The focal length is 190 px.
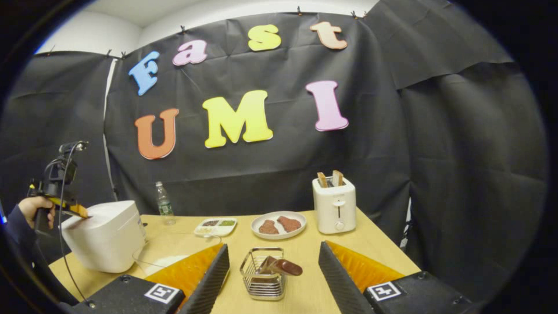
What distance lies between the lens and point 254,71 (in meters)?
0.93

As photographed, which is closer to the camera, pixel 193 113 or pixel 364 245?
pixel 364 245

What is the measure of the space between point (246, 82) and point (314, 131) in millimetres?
473

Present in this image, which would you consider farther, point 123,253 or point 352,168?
point 352,168

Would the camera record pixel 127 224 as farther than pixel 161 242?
No

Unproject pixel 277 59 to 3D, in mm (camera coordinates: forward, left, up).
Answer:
(918, 1, 627)

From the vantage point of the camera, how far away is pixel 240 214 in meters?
0.92

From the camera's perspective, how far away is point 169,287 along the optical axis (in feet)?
0.19

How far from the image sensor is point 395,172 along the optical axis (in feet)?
2.78

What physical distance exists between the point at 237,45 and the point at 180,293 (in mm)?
1238

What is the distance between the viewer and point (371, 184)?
0.87m

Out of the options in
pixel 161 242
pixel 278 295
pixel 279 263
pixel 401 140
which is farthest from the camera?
pixel 401 140

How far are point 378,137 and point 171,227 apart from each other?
112.1 cm

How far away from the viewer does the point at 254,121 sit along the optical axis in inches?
36.31

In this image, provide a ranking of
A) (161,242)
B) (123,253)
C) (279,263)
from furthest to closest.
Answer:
(161,242)
(123,253)
(279,263)

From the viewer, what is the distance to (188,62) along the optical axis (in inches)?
35.76

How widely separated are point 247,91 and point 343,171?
0.68 meters

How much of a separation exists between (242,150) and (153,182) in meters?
0.58

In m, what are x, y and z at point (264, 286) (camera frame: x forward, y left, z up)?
(0.266, 0.025, -0.271)

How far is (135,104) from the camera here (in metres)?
0.89

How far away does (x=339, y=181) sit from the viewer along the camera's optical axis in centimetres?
59.7

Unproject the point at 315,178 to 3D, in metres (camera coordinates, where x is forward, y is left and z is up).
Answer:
(0.895, -0.179, -0.116)

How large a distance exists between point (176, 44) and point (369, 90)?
126.1 centimetres
